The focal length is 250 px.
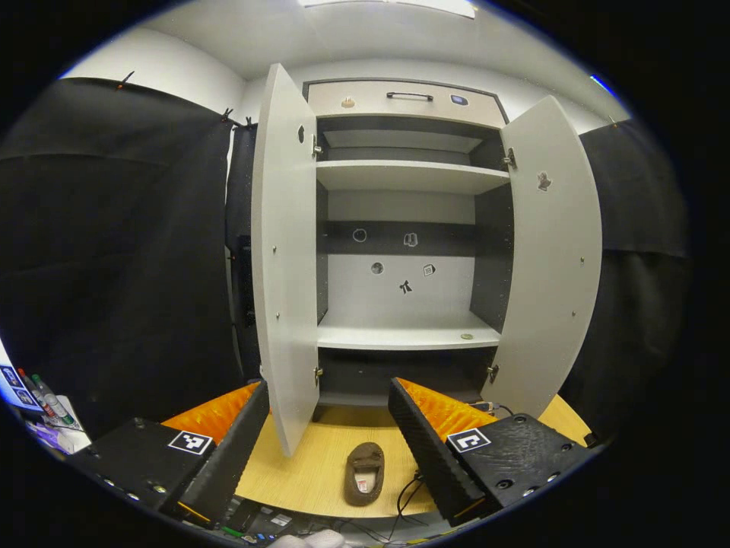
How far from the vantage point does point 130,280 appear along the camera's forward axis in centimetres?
52.7

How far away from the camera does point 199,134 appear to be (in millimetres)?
710

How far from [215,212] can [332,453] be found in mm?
1138

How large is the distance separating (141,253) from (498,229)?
1140 millimetres

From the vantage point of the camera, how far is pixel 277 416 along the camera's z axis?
0.301 meters

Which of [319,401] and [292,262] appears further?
[319,401]

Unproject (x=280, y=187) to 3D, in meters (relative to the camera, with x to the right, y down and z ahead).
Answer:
(-0.113, -0.137, 0.302)

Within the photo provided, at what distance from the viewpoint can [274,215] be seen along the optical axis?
0.291 m

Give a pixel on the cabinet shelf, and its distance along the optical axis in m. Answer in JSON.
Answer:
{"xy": [406, 335], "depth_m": 0.592}

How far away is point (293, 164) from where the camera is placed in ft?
1.146

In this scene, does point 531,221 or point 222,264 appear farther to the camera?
point 222,264

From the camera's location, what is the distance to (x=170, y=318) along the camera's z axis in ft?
2.319

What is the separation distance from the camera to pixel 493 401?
1.567 feet

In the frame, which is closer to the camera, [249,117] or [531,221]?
[531,221]

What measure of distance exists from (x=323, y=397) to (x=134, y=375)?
2.333 feet

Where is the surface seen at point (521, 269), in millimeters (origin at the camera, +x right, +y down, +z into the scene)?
(364, -14, 479)

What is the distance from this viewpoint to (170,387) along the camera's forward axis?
0.654 m

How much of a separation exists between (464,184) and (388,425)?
796 mm
